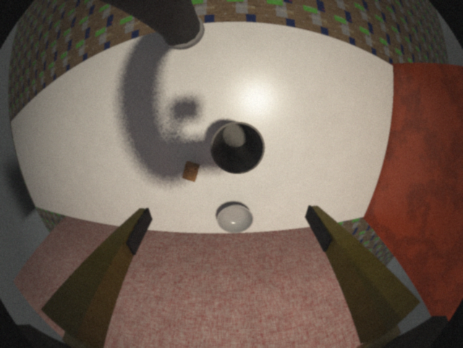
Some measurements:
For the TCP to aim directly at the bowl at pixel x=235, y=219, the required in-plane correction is 0.8 inches to the right and 9.4 inches down.
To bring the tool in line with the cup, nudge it right.
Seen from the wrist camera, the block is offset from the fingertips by 3.4 inches to the left.
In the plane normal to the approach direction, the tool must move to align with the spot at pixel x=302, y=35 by 6.6 inches to the right and 9.5 inches up.
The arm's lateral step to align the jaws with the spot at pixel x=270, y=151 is 4.0 inches to the right.
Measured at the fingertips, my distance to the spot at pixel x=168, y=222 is 16.6 inches.
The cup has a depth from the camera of 14.0 inches.
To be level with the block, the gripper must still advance 10.0 inches.
